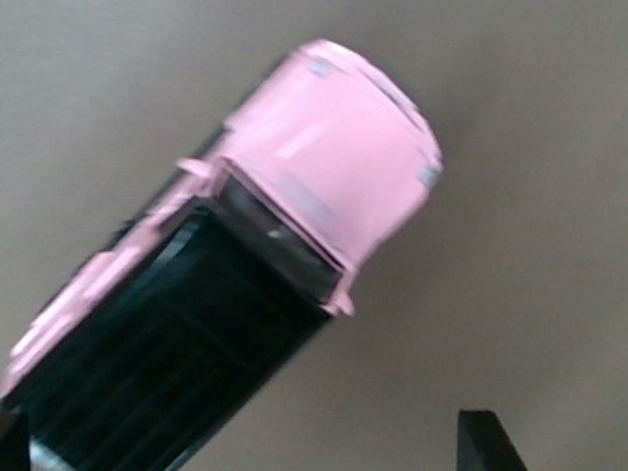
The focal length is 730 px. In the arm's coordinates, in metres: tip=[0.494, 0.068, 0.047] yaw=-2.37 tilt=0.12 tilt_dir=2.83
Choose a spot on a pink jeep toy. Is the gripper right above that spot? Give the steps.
Pink jeep toy: pixel (231, 299)
Where the gripper would land: (245, 404)
Offset right in the picture ~ -0.002 m
Offset up in the picture ~ 0.026 m
Picture right, in the arm's axes = (cos(yaw), sin(yaw)) = (cos(-2.37), sin(-2.37)) = (-0.717, -0.697)
Picture up, in the arm's axes = (-sin(yaw), cos(yaw)) = (0.697, -0.717)
Move = offset right * picture right + offset up * picture up = -0.002 * (-0.717, -0.697) + 0.026 * (0.697, -0.717) = (0.020, -0.017) m
Target = tip + move = (0.494, 0.068) + (0.020, -0.017) = (0.514, 0.051) m
Length of the move = sqrt(0.020**2 + (-0.017)**2) = 0.026 m
Lined up (within 0.02 m)? 0.026 >= 0.02, so no
